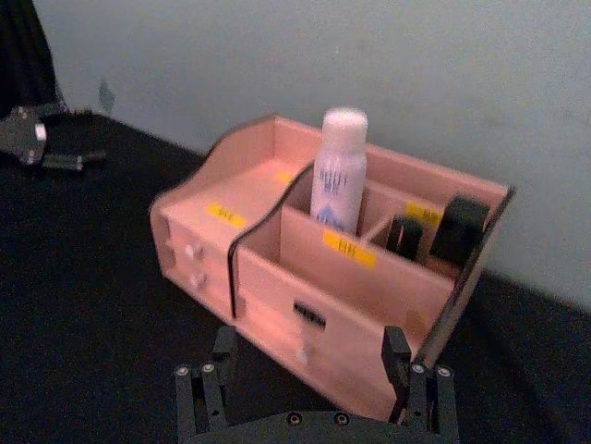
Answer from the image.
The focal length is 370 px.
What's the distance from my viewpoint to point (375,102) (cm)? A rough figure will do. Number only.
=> 44
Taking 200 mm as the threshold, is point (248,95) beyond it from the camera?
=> Yes
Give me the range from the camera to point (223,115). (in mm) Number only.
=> 611
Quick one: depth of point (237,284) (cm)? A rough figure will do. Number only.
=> 32
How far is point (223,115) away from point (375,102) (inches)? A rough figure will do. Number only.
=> 11
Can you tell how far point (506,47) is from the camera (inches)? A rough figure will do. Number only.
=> 13
